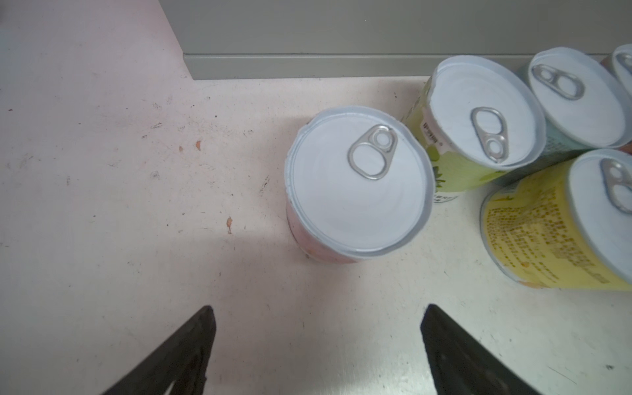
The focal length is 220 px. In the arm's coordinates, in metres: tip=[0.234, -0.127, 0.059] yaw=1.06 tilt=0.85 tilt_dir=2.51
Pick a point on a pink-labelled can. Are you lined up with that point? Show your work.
Pink-labelled can: at (357, 184)
Spot straight below the gripper: (304, 310)
Offset right in the image ≈ 0.019 m
Offset up in the image ≈ 0.056 m
Image right, in the arm's axes = (cos(yaw), sin(yaw)) = (cos(1.06), sin(1.06)) = (0.489, 0.872)
Image up, in the arm's axes = (-sin(yaw), cos(yaw)) = (-0.872, 0.489)
Move = offset right * image right + offset up * image up = 0.019 * (0.489, 0.872) + 0.056 * (-0.872, 0.489) = (-0.040, 0.044) m
New position = tip + move = (0.234, -0.127) + (-0.040, 0.044) = (0.194, -0.083) m
Length of the move = sqrt((-0.040)^2 + 0.044^2) = 0.059 m
Lined up (within 0.02 m)? 0.059 >= 0.02, so no
